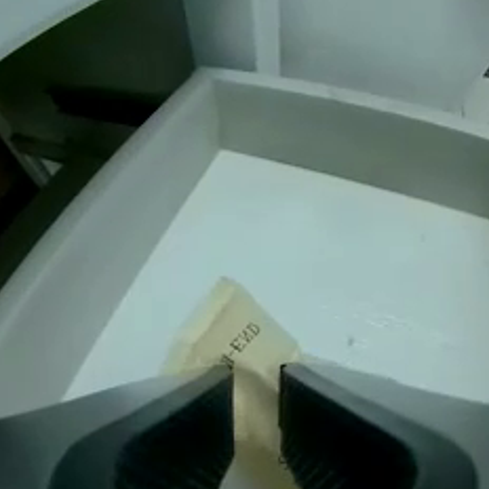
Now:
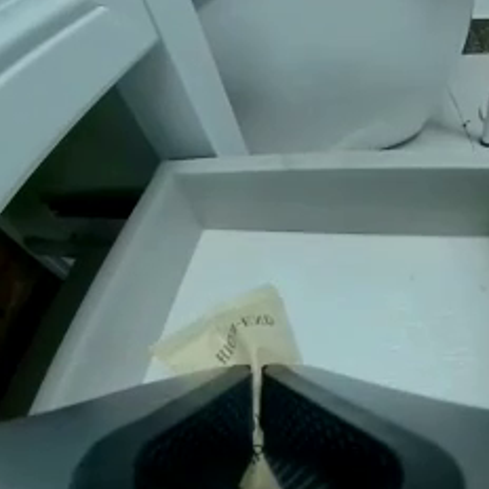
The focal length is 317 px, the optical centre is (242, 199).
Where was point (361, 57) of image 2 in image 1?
[395, 43]
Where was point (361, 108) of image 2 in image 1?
[380, 93]
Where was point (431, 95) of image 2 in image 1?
[444, 104]
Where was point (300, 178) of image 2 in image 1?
[342, 114]
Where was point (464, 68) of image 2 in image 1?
[481, 90]
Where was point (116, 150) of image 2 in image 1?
[150, 49]
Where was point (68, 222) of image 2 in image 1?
[68, 121]
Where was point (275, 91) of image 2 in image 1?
[303, 51]
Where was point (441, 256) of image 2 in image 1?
[451, 227]
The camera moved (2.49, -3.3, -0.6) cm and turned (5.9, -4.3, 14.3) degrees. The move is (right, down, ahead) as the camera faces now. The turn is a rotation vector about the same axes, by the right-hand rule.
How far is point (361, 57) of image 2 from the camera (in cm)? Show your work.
Match in image 1: (395, 43)
Lens distortion: too large to triangulate
Depth ≈ 44.9 cm
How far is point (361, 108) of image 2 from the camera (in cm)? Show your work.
Match in image 1: (380, 93)
Lens distortion: too large to triangulate
Depth ≈ 51.0 cm
